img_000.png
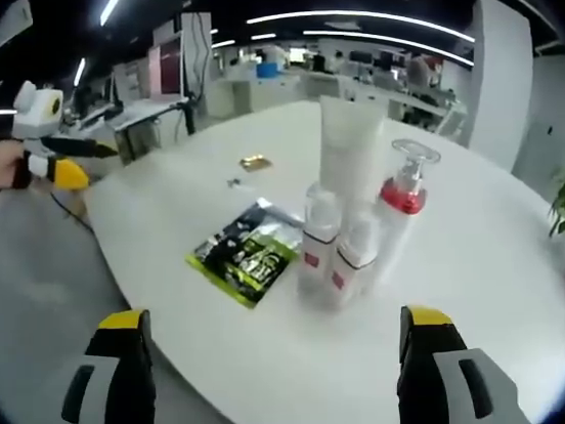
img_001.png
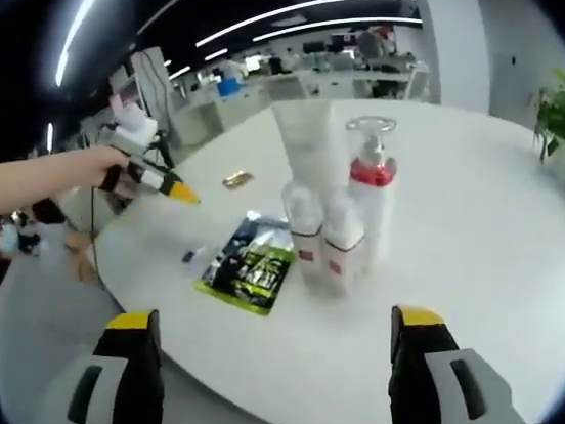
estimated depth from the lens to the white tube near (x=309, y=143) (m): 0.191
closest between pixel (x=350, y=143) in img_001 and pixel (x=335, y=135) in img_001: pixel (x=335, y=135) in img_001
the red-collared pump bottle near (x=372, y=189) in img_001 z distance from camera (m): 0.171
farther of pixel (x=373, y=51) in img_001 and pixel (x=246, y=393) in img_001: pixel (x=373, y=51) in img_001
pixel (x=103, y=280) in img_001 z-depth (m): 0.321
